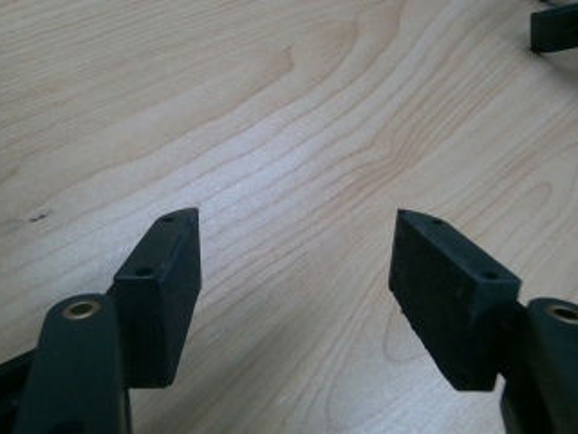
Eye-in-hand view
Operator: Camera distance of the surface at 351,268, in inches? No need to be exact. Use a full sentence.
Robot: In this image, the depth of the surface at 351,268 is roughly 6 in.
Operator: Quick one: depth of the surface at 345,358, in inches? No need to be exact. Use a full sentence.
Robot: The depth of the surface at 345,358 is 5 in.
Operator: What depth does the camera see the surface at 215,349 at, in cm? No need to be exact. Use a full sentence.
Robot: The camera is separated from the surface at 215,349 by 12 cm.
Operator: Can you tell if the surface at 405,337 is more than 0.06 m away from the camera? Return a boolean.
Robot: True
